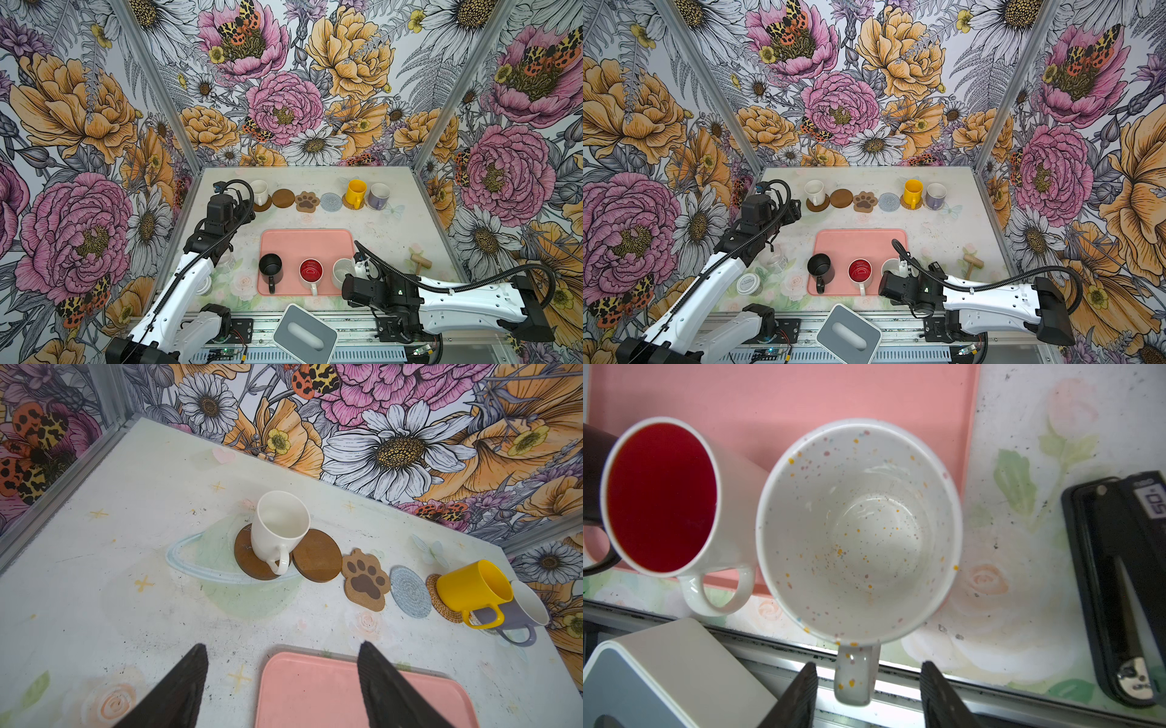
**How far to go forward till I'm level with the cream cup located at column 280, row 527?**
27.0 cm.

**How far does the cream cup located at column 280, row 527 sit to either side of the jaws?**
About 0.4 cm left, I think.

